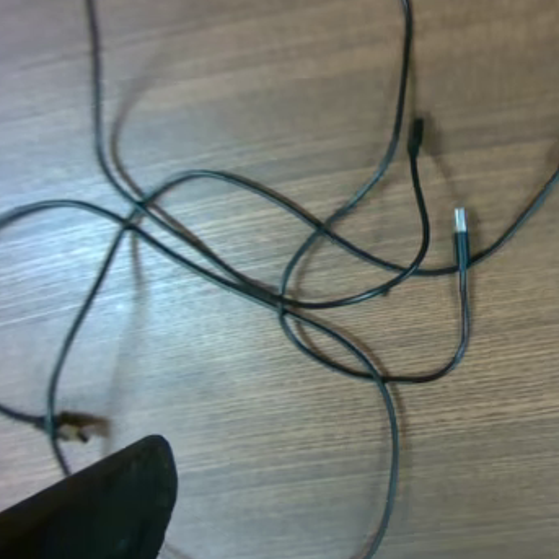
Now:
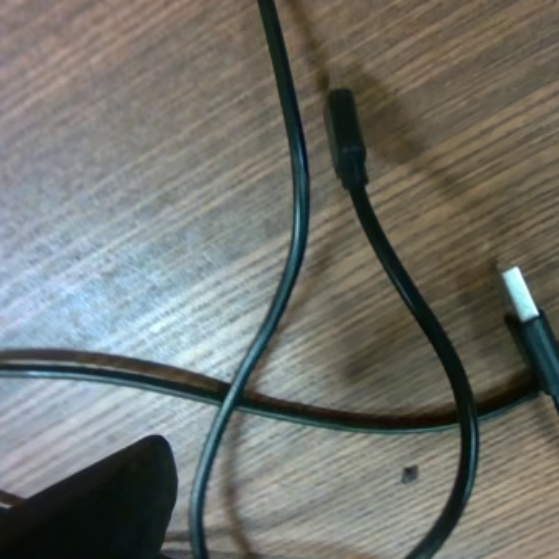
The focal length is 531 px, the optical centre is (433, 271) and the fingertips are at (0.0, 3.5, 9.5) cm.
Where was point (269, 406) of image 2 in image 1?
[337, 238]
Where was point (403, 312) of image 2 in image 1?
[410, 218]
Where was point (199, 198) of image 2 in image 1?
[343, 140]
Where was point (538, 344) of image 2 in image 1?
[460, 243]
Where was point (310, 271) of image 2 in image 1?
[377, 187]
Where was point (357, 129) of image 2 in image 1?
[421, 135]
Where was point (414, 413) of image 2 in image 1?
[399, 265]
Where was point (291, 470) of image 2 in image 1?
[333, 273]
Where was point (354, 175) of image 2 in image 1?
[414, 151]
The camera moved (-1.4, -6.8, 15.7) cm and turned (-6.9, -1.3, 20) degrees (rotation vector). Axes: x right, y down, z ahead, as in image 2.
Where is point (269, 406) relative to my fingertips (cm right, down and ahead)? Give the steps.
In image 1: (337, 238)
Lens distortion: small
With the camera's turn undone = (337, 238) rotated by (6.9, 1.3, -20) degrees = (332, 208)
Parallax in y = 208 - 406 = -198 px
Pixels from centre = 208 - 271 = -63 px
Depth = (focal length × move down - pixels from centre × move ahead) / parallax = (531 × (-6.8) - (-63) × 15.7) / (-198) = (-3610.8 - (-989.1)) / (-198) = -2621.7 / (-198) = 13.2 cm
Right of the camera = (x - centre x) × depth / focal length = (269 - 433) × 13.2 / 531 = -4.1 cm
Down from the camera = (y - centre y) × depth / focal length = (406 - 271) × 13.2 / 531 = 3.4 cm
From the fingertips = (right, down, depth) - fingertips = (-4.1, 3.4, 13.2) - (0.0, 3.5, 9.5) = (-4.1, -0.1, 3.7) cm
If I closed now, would that point be between the fingertips? no
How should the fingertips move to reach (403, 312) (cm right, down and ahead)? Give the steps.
In image 1: (410, 218)
Lens distortion: small
With the camera's turn undone = (410, 218) rotated by (6.9, 1.3, -20) degrees = (393, 163)
Parallax in y = 163 - 312 = -149 px
Pixels from centre = 163 - 271 = -108 px
Depth = (focal length × move down - pixels from centre × move ahead) / parallax = (531 × (-6.8) - (-108) × 15.7) / (-149) = (-3610.8 - (-1695.6)) / (-149) = -1915.2 / (-149) = 12.9 cm
Right of the camera = (x - centre x) × depth / focal length = (403 - 433) × 12.9 / 531 = -0.7 cm
Down from the camera = (y - centre y) × depth / focal length = (312 - 271) × 12.9 / 531 = 1.0 cm
From the fingertips = (right, down, depth) - fingertips = (-0.7, 1.0, 12.9) - (0.0, 3.5, 9.5) = (-0.7, -2.5, 3.4) cm
If I closed now, would that point be between the fingertips? no
